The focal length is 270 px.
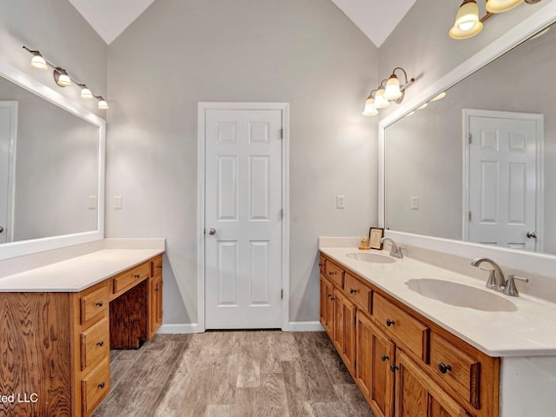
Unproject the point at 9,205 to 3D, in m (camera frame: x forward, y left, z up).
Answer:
(1.42, 1.50, 0.02)

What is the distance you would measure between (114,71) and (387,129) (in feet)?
8.37

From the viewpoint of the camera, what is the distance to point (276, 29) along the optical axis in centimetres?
252

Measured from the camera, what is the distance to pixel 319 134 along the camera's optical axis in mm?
2568

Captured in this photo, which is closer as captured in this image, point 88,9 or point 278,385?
point 278,385

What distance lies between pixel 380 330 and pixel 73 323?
1487mm

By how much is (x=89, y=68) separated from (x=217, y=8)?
1.26m

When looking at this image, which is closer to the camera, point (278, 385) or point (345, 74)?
point (278, 385)

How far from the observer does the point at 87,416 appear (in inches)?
50.3

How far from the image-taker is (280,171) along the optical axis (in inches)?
99.5

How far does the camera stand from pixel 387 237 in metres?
2.36

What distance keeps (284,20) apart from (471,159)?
205 centimetres

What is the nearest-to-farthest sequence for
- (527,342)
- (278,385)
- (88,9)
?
(527,342) < (278,385) < (88,9)

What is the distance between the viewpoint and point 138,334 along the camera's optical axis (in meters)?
2.15

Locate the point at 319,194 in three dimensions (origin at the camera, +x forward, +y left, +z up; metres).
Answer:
(2.57, -0.38, 0.13)

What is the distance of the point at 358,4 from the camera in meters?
2.44

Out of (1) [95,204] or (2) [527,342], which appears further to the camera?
(1) [95,204]

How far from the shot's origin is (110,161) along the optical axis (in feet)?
7.91

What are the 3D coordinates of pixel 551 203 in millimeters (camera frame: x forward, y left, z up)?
(1142, -1099, 20)

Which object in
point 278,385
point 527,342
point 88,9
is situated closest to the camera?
point 527,342

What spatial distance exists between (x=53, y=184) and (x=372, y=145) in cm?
263

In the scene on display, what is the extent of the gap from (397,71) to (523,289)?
6.04ft

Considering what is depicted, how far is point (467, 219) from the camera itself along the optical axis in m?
1.56
